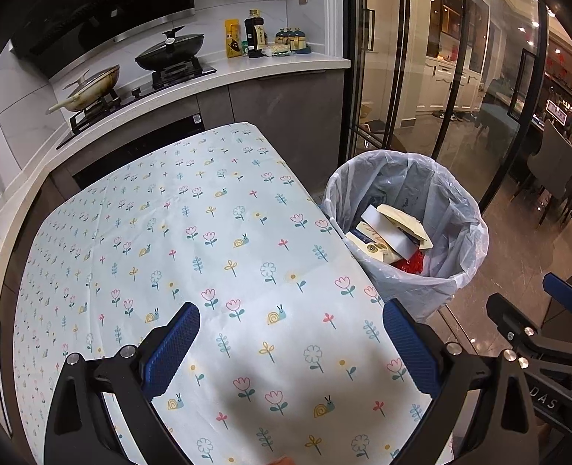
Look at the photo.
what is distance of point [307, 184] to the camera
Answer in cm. 124.2 cm.
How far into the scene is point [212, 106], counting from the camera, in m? About 0.715 m.
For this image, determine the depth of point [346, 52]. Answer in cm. Around 75.1 cm.
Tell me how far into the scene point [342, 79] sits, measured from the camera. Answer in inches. Its depth is about 32.4 in.
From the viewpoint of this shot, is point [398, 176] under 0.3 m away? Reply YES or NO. NO.
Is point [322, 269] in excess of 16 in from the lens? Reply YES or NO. NO.
